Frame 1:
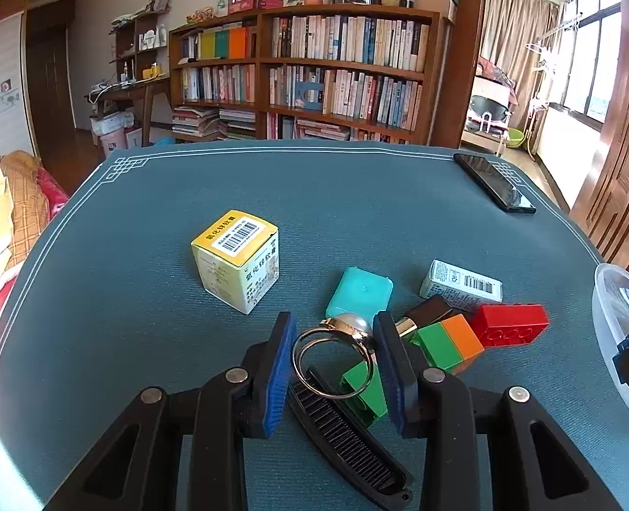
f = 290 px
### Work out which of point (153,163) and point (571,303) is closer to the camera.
point (571,303)

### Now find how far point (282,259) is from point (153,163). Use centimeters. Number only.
29.8

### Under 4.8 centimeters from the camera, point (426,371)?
no

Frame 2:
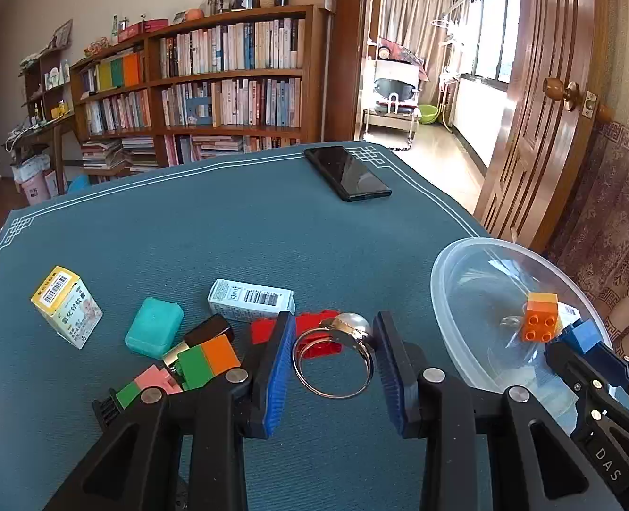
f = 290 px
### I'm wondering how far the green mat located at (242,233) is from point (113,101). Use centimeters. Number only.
165.0

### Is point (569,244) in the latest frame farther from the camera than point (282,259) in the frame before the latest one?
yes

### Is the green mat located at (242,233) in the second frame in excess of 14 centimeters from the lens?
yes

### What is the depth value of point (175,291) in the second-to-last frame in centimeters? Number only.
21.3

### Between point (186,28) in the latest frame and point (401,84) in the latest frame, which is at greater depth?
point (401,84) in the latest frame

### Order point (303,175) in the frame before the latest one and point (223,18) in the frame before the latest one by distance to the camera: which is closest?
point (303,175) in the frame before the latest one

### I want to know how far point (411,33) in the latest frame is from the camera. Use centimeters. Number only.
342.4

